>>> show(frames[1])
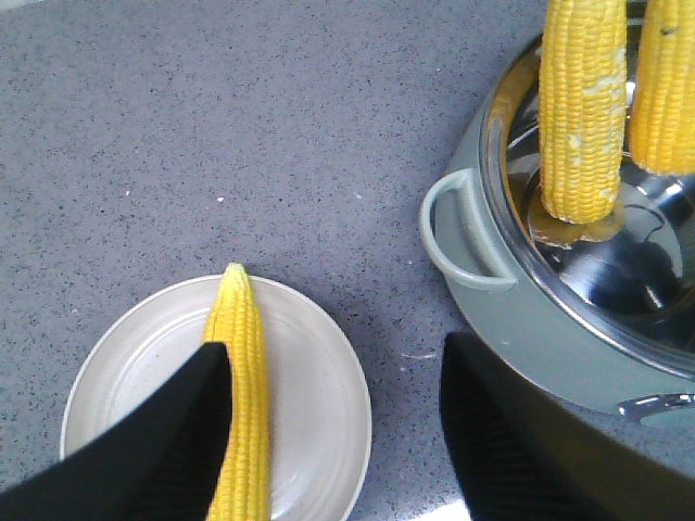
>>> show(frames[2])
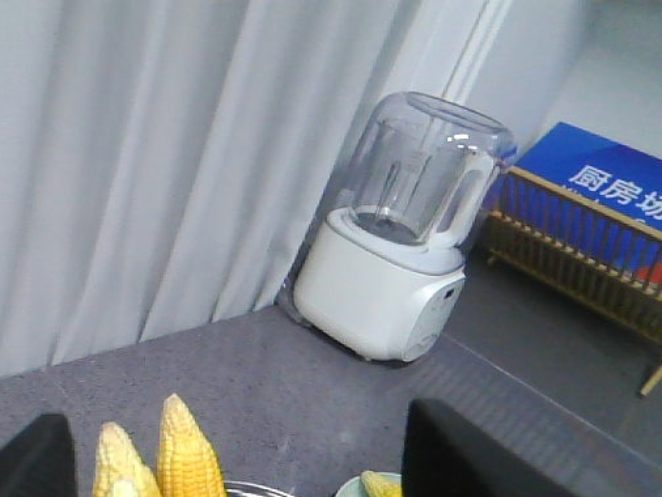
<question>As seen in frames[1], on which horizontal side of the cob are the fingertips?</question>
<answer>left</answer>
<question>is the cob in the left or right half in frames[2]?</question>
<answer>left</answer>
